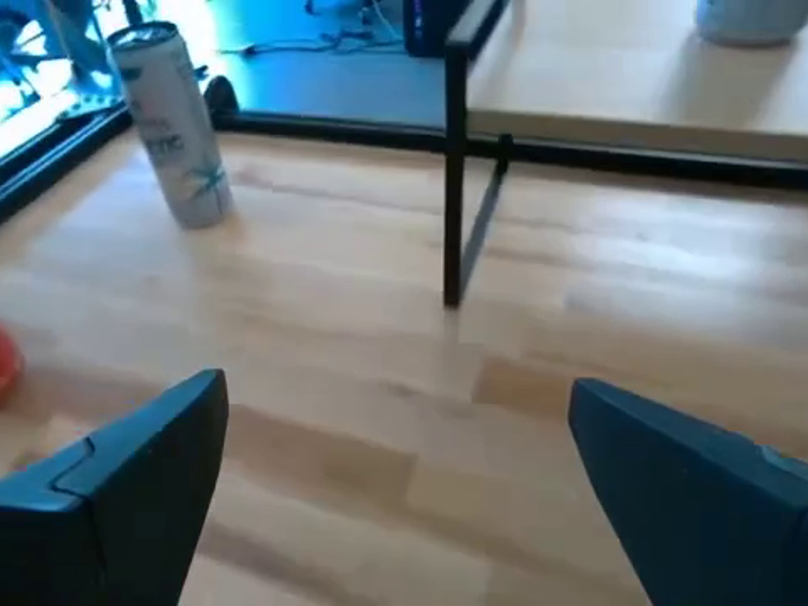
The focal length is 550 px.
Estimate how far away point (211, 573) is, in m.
0.271
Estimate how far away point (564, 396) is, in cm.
32.4
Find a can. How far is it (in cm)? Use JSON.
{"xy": [150, 53], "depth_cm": 38.0}
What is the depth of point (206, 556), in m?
0.276
